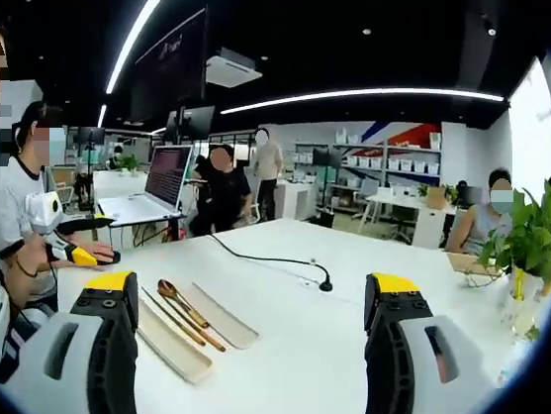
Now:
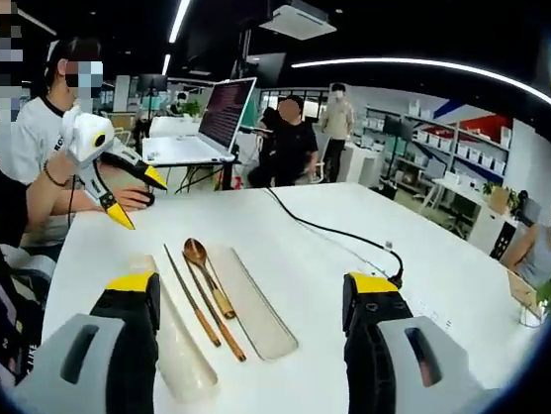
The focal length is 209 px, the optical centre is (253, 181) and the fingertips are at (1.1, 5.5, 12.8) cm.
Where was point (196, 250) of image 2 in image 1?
[168, 287]
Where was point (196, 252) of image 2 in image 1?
[168, 289]
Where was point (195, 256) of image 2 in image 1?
[168, 291]
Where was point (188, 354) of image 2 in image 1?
[185, 352]
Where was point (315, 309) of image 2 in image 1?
[266, 313]
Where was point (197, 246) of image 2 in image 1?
[168, 284]
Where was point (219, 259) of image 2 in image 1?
[186, 291]
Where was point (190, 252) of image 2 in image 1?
[164, 289]
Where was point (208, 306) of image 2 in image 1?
[187, 322]
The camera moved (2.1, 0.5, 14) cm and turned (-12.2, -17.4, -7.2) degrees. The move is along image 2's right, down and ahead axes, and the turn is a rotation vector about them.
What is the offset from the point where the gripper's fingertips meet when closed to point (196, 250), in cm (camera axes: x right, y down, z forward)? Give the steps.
Match in image 1: (168, 287)
Lens distortion: too large to triangulate
Depth by eye ≈ 35.1 cm
Right of the camera ≈ -10.3 cm
Down from the camera ≈ 12.3 cm
Offset = (right, down, depth) − fingertips = (-10.3, 12.3, 35.1) − (1.1, 5.5, 12.8) = (-11.4, 6.8, 22.3) cm
Between the fingers? no
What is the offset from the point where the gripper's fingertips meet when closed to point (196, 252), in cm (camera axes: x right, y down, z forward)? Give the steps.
Match in image 1: (168, 289)
Lens distortion: too large to triangulate
Depth by eye ≈ 34.8 cm
Right of the camera ≈ -10.2 cm
Down from the camera ≈ 12.5 cm
Offset = (right, down, depth) − fingertips = (-10.2, 12.5, 34.8) − (1.1, 5.5, 12.8) = (-11.3, 7.0, 22.0) cm
Between the fingers? no
